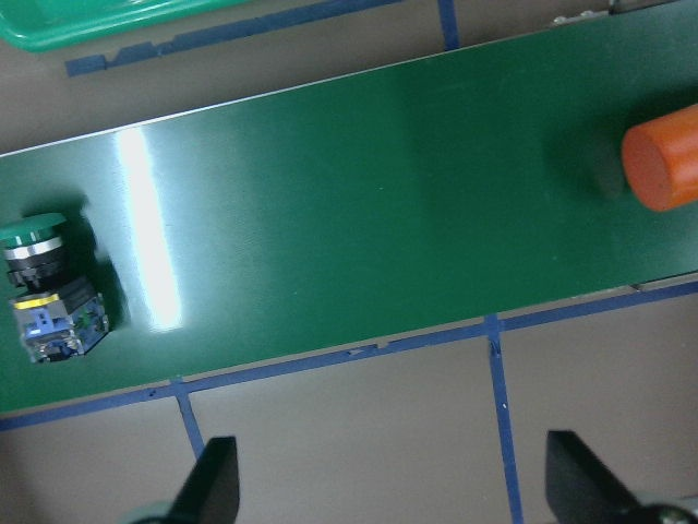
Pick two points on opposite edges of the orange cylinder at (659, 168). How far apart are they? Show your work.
Actual span ~ 4.6 cm
Edge pixels: (659, 118), (659, 210)
Span in pixels = 210 - 118 = 92 px
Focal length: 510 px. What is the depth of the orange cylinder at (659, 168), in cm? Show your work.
Depth = focal length * actual span / span in pixels = 510 * 4.6 / 92 = 25.5 cm
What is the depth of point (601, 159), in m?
0.280
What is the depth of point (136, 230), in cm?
28.8
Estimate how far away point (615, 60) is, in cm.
26.6
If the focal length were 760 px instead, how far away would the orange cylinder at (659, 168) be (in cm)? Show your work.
Depth = focal length * actual span / span in pixels = 760 * 4.6 / 92 = 38.0 cm
